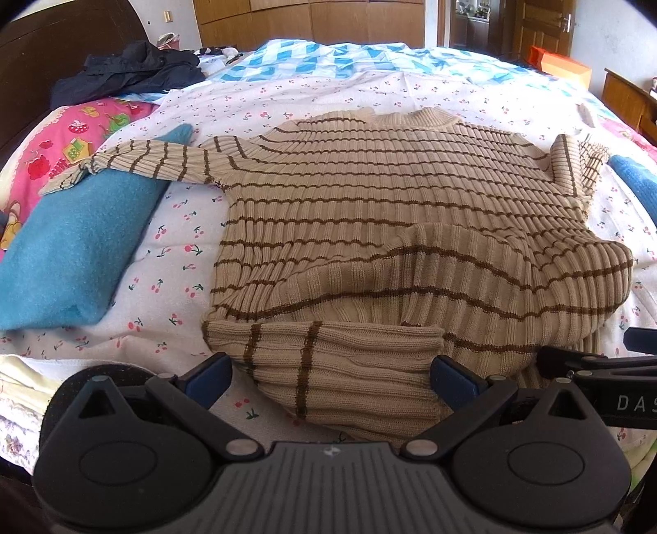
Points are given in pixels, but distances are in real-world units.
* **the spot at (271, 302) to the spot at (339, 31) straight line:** 92.9 in
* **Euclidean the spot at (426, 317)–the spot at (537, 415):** 4.5 in
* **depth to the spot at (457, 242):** 7.4 in
